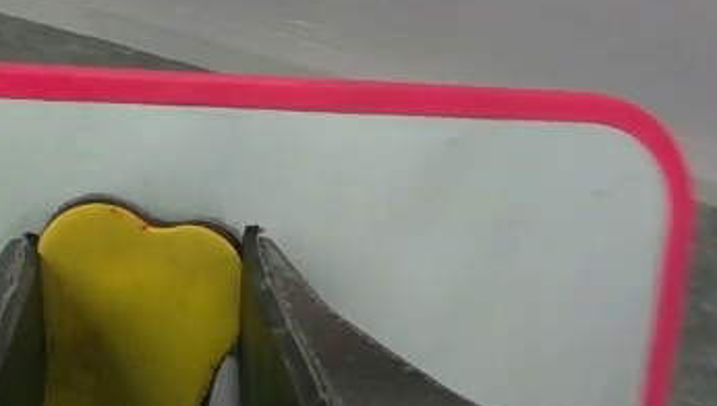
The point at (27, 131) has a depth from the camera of 144 millimeters.
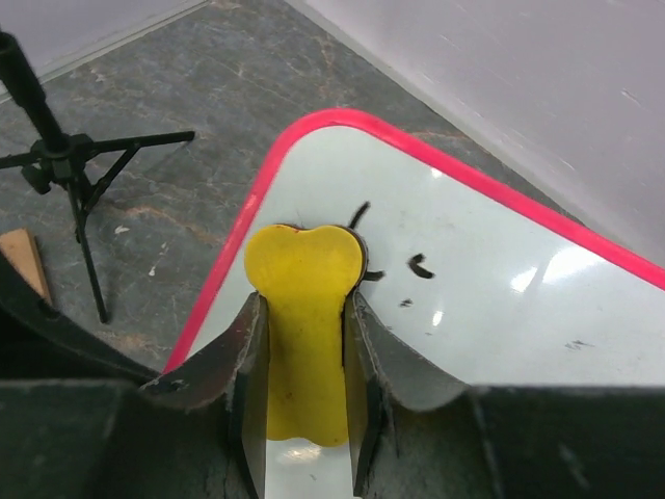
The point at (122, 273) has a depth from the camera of 340 millimeters.
